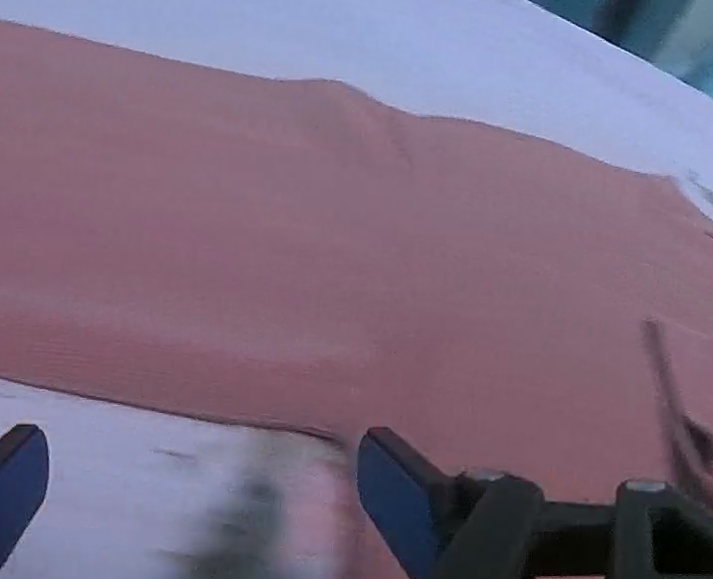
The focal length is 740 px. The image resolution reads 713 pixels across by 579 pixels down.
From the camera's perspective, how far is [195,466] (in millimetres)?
192

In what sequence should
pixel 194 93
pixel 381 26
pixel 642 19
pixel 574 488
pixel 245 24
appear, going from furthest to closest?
pixel 642 19, pixel 381 26, pixel 245 24, pixel 194 93, pixel 574 488

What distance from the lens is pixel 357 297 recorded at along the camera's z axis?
0.823 ft

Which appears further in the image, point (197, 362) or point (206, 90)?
point (206, 90)

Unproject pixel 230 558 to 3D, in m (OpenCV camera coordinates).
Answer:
(-0.030, 0.069, 0.178)

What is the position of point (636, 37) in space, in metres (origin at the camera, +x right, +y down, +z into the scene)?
(0.553, -0.465, 1.290)

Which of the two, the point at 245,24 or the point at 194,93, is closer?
the point at 194,93

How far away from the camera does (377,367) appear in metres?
0.232

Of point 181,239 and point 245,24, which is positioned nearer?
point 181,239

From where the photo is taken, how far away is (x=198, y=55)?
329 millimetres

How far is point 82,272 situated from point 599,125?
35.0 centimetres

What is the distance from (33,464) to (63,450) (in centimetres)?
5.2

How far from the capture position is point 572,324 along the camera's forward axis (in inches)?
11.45

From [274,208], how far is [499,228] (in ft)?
0.337

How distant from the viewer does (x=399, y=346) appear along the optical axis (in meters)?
0.242

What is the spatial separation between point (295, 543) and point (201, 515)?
2.6 cm

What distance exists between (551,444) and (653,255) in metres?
0.159

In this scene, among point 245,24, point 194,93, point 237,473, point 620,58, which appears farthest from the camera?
point 620,58

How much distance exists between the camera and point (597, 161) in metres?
0.401

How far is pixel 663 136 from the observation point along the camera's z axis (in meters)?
0.484

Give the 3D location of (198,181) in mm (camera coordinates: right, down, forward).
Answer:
(-56, -39, 261)

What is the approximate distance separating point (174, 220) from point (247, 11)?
18.1 centimetres

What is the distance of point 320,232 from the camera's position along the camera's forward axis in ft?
0.875
